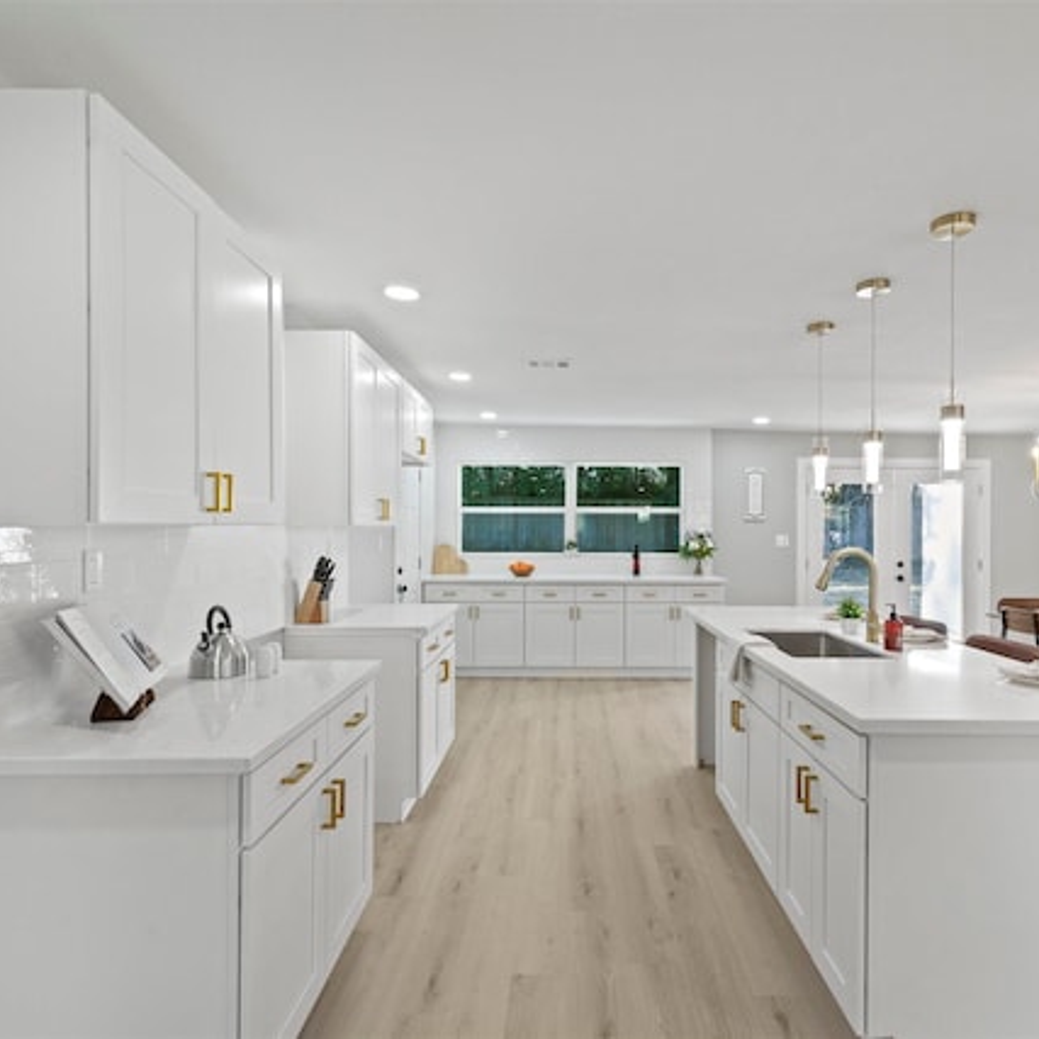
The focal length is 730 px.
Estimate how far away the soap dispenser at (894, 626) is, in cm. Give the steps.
Endpoints: (894, 605), (892, 652)
Real size ≈ 18.2 cm
Size in pixels = √((894 - 892)² + (652 - 605)²) = 47 px
Distance from the camera = focal length × real size / size in pixels = 730 × 18.2 / 47 = 282.7 cm
